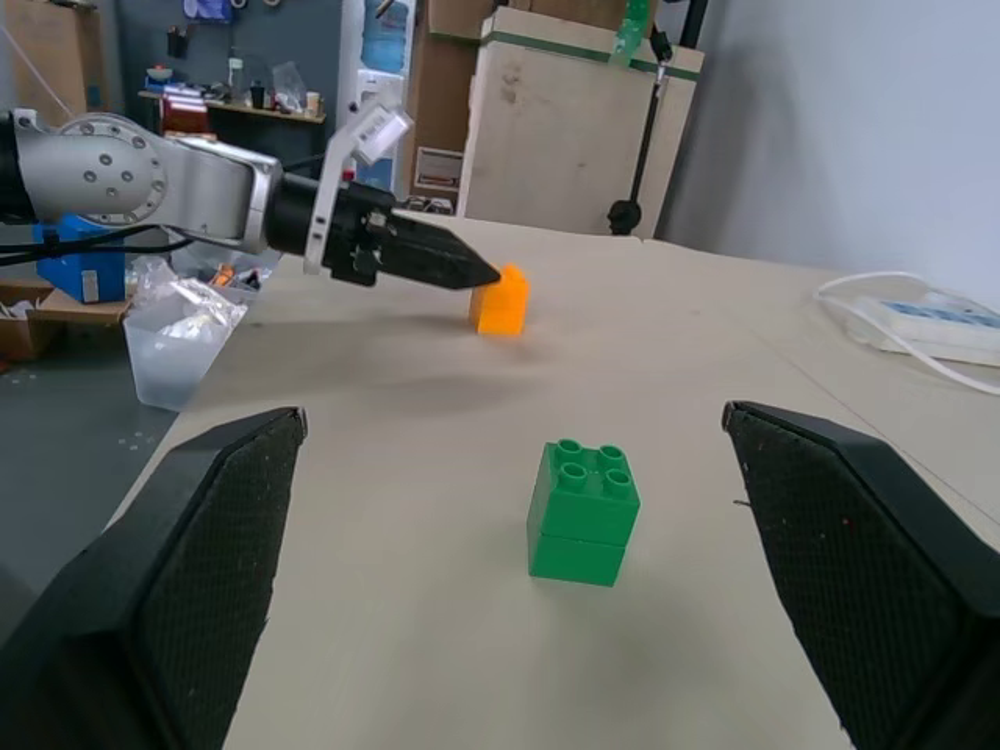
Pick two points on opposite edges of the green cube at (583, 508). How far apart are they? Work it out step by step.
True size ≈ 4.8 cm
Opposite edges: (573, 581), (592, 449)
Apparent size = sqrt((592 - 573)^2 + (581 - 449)^2) = 133 px
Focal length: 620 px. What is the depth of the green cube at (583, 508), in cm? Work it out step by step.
Depth = focal length * true size / apparent size = 620 * 4.8 / 133 = 22.4 cm
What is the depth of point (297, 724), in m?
0.157
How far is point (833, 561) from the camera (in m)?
0.074
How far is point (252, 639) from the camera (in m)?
0.079
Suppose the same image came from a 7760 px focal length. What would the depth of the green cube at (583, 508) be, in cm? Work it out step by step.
Depth = focal length * true size / apparent size = 7760 * 4.8 / 133 = 280.1 cm
